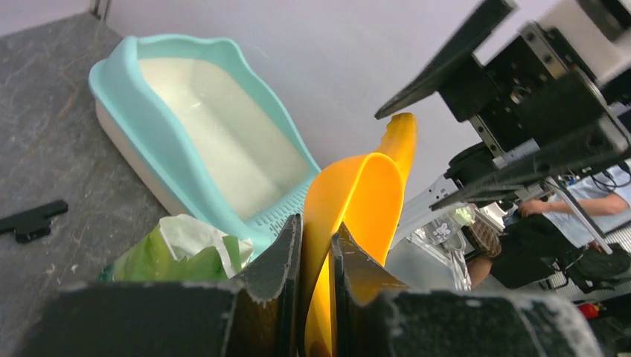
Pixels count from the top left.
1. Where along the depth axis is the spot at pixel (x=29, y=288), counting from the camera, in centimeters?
40.0 centimeters.
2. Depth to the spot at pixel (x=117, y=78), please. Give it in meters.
I'd say 0.499 meters.
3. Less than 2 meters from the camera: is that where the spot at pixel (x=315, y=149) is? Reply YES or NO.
YES
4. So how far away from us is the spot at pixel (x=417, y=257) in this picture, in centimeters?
99.0 centimeters.
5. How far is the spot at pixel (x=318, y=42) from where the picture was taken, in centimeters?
73.8 centimeters or so.
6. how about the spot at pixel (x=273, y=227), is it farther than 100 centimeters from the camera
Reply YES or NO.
NO
